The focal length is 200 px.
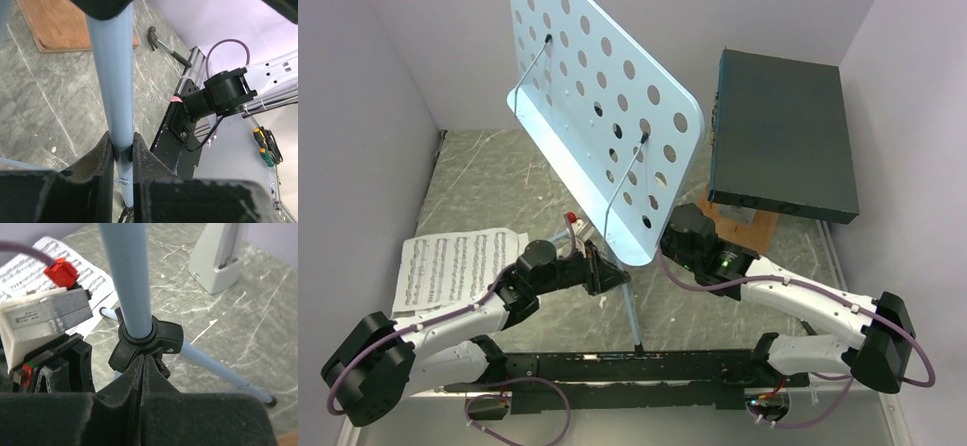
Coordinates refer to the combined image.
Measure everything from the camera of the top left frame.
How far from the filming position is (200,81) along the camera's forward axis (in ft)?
2.007

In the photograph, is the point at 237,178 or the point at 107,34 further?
the point at 237,178

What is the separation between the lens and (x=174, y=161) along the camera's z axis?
0.408 m

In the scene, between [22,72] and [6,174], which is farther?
[22,72]

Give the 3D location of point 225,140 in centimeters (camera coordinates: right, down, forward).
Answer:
(21.9, 8.5, 59.9)

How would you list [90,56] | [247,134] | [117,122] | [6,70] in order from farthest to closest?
[247,134] → [90,56] → [6,70] → [117,122]

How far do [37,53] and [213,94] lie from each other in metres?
0.324

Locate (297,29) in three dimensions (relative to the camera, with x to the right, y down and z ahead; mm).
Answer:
(402, -223, 579)

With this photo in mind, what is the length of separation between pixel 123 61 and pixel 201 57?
67.1 cm

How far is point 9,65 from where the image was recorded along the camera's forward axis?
249mm

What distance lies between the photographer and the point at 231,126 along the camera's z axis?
0.663 metres

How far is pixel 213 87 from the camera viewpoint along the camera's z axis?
0.411 m

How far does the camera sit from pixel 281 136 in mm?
1049

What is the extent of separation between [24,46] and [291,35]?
26.26 inches

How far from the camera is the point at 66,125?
27.7cm

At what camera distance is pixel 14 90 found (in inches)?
9.55

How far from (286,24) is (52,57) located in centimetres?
61.4

